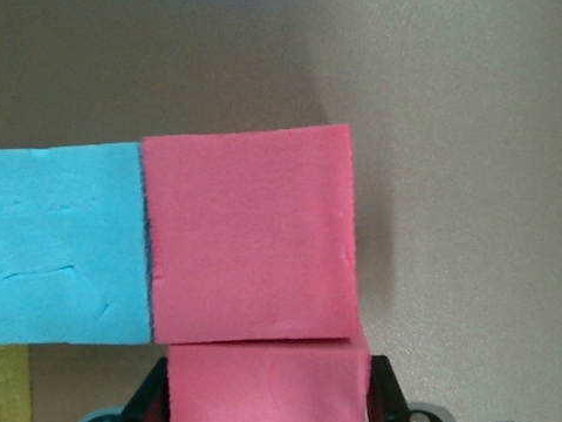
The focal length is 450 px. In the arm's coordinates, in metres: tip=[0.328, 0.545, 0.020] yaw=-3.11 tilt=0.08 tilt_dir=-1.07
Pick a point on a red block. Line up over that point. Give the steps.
Red block: at (266, 415)
Going straight down, the gripper lands at: (273, 372)
Error right in the picture ≈ 0.001 m
Error up in the picture ≈ 0.000 m
Picture right, in the arm's axes = (cos(yaw), sin(yaw)) = (cos(-3.11), sin(-3.11)) = (-1.000, -0.032)
Picture up, in the arm's axes = (-sin(yaw), cos(yaw)) = (0.032, -1.000)
Move = error right · picture right + error up · picture up = 0.001 · (-1.000, -0.032) + 0.000 · (0.032, -1.000) = (-0.001, 0.000) m
Goal = tip + move = (0.328, 0.545) + (-0.001, 0.000) = (0.327, 0.545) m
Length of the move = √((-0.001)² + 0.000²) = 0.001 m
Lined up to begin with (within 0.02 m)? 0.001 < 0.02, so yes
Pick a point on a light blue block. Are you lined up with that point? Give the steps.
Light blue block: at (45, 240)
Going straight down, the gripper lands at: (273, 372)
Error right in the picture ≈ -0.060 m
Error up in the picture ≈ 0.053 m
Picture right, in the arm's axes = (cos(yaw), sin(yaw)) = (cos(-3.11), sin(-3.11)) = (-1.000, -0.032)
Picture up, in the arm's axes = (-sin(yaw), cos(yaw)) = (0.032, -1.000)
Move = error right · picture right + error up · picture up = -0.060 · (-1.000, -0.032) + 0.053 · (0.032, -1.000) = (0.062, -0.051) m
Goal = tip + move = (0.328, 0.545) + (0.062, -0.051) = (0.390, 0.494) m
Length of the move = √(0.062² + (-0.051)²) = 0.080 m
Lined up (within 0.02 m)? 0.080 ≥ 0.02, so no
